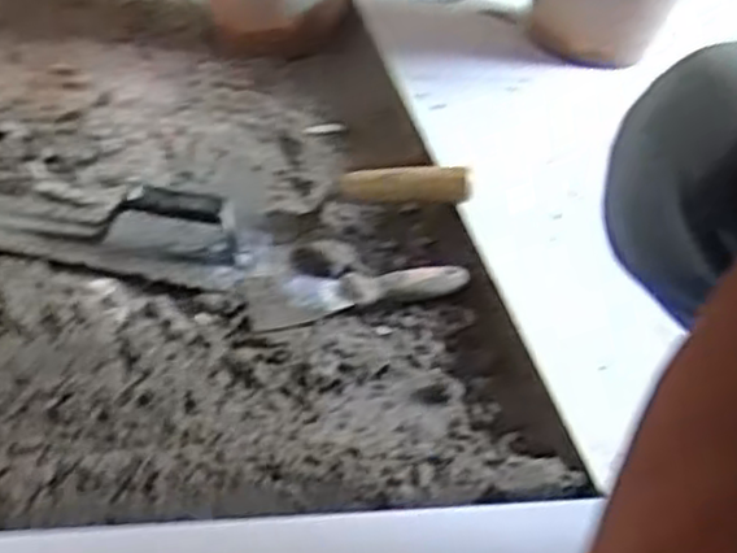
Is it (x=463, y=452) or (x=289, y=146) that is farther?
(x=289, y=146)

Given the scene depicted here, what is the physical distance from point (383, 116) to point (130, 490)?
64.4cm

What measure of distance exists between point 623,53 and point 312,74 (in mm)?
389

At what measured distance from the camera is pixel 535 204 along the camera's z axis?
37.80 inches

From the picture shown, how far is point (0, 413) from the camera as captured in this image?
64.4 centimetres

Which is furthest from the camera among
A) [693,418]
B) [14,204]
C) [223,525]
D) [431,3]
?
[431,3]

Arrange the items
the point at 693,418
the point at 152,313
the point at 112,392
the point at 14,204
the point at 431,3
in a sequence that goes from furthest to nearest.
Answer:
1. the point at 431,3
2. the point at 14,204
3. the point at 152,313
4. the point at 112,392
5. the point at 693,418

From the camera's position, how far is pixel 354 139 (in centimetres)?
110.7

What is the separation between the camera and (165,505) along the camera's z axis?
0.588m

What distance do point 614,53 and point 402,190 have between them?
45.3cm

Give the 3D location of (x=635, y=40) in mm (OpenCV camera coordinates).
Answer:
(321, -285, 1226)

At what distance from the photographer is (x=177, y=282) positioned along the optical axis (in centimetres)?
81.9

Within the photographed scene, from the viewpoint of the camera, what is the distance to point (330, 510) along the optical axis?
1.999 ft

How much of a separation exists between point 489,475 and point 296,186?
45.2cm

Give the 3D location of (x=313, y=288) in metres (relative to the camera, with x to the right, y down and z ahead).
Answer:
(-0.052, 0.012, 0.836)

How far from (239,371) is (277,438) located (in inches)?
2.68

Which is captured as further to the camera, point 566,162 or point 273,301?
point 566,162

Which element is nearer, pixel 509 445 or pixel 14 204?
pixel 509 445

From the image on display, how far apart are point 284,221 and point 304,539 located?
0.436 meters

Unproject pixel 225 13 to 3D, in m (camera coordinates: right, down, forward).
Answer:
(-0.191, -0.339, 1.225)

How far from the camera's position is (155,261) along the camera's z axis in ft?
2.747

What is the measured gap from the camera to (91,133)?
1025mm

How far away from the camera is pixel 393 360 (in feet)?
2.552
